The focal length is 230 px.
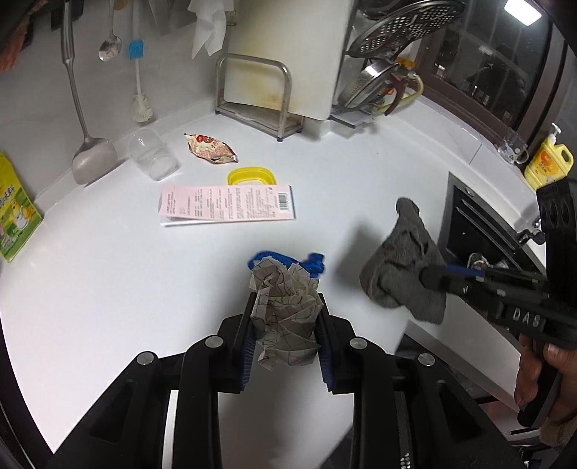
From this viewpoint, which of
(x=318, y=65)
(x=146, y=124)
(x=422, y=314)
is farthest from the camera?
(x=146, y=124)

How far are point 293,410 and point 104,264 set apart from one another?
28.8 centimetres

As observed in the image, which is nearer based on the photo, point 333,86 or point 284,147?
point 333,86

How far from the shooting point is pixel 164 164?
0.336 metres

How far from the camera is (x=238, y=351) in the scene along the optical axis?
74mm

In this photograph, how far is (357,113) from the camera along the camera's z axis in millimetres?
516

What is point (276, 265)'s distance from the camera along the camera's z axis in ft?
0.397

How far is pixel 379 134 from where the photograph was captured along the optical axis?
1.918 feet

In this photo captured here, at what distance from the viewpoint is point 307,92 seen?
1.180ft

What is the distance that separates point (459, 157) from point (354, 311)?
642 millimetres

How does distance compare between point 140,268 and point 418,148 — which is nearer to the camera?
point 140,268

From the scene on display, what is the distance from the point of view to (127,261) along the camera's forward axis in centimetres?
24.1

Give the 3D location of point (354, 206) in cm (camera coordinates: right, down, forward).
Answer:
(10.9, -4.6, 36.5)

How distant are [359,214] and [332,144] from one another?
215 mm

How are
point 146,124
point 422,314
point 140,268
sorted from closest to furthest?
1. point 422,314
2. point 140,268
3. point 146,124

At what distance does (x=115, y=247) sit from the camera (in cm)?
24.8

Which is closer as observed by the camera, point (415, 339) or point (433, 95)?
point (415, 339)

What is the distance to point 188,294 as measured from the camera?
9.19 inches

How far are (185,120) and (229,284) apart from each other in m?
0.430

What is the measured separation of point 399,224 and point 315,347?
0.393ft

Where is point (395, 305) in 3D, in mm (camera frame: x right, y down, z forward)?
(86, 56, 163)

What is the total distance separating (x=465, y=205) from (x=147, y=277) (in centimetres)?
75.3

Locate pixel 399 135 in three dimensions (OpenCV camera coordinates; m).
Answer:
(0.353, -0.317, 0.621)
